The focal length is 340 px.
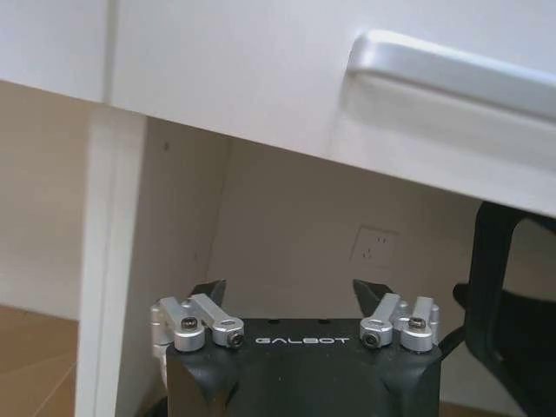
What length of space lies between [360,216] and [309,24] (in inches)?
21.46

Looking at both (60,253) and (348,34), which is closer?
(348,34)

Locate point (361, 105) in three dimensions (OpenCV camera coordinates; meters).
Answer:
(0.057, -0.068, 0.216)

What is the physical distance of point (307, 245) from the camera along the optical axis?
0.729 meters

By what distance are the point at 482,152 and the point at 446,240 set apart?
56.1 cm

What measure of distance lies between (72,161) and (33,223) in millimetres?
182

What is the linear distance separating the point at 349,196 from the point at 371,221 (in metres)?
0.072

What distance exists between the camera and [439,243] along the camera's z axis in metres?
0.722

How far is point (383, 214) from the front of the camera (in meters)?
0.707

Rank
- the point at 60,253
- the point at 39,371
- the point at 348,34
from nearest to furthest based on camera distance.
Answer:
the point at 348,34 → the point at 39,371 → the point at 60,253

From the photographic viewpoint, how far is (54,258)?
2.521 ft

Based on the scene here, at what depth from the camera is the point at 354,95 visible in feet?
0.695

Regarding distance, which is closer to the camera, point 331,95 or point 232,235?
point 331,95

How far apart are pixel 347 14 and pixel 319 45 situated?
2.4 cm

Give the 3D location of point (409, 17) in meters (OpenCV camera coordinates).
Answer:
(0.081, -0.115, 0.200)

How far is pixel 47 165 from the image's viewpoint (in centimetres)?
69.9

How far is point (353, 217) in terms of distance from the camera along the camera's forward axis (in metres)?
0.711

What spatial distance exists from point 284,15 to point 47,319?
0.894m

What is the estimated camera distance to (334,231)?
719mm

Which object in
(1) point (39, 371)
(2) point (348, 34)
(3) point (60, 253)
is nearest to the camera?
(2) point (348, 34)

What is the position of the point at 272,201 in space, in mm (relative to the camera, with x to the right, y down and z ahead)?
(-1, -21, 703)

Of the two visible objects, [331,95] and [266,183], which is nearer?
[331,95]

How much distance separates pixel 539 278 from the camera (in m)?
0.718
